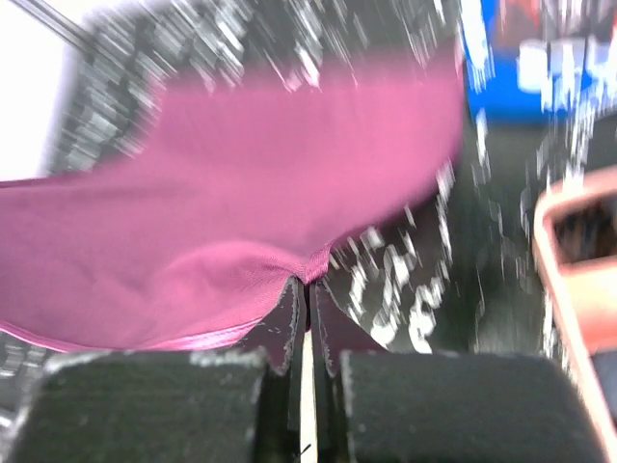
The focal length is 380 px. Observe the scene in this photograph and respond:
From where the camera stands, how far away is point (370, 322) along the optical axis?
1.392ft

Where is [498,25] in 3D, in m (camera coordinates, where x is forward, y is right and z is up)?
(0.411, 0.206, 0.232)

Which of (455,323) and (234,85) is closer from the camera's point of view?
(455,323)

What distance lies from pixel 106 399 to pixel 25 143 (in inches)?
35.45

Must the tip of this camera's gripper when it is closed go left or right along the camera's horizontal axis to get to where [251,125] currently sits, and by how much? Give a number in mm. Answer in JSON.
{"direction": "left", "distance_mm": 94}

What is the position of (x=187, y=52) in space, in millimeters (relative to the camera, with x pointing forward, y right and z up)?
(640, -213, 313)

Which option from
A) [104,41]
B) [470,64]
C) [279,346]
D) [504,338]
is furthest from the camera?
[104,41]

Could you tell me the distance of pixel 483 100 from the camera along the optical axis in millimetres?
411

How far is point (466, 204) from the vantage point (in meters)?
0.415

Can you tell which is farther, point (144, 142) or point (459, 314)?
point (144, 142)

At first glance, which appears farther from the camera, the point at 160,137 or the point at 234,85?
the point at 160,137

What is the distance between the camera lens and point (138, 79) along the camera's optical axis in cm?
67.2

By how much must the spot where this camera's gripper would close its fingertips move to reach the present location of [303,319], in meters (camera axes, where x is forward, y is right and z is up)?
(-0.048, -0.001, -0.003)

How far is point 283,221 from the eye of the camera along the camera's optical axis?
51.0 cm

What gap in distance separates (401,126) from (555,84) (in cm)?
17.3

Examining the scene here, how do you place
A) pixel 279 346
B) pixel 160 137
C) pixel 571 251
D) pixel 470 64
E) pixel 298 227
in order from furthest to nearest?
1. pixel 160 137
2. pixel 298 227
3. pixel 470 64
4. pixel 571 251
5. pixel 279 346

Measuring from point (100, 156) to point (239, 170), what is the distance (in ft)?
0.927

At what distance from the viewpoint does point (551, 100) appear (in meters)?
0.386

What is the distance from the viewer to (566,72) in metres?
0.384

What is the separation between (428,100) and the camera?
0.481 m

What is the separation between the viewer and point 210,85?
62.6cm

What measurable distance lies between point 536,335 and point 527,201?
136 millimetres

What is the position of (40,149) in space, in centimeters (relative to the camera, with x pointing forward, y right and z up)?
(73.5, -53.4, 17.0)

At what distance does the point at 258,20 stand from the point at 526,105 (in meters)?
0.424

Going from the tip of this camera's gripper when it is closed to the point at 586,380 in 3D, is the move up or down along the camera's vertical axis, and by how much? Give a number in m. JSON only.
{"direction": "down", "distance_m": 0.087}

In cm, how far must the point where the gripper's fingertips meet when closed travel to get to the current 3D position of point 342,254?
30.9

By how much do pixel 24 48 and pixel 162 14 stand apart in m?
0.280
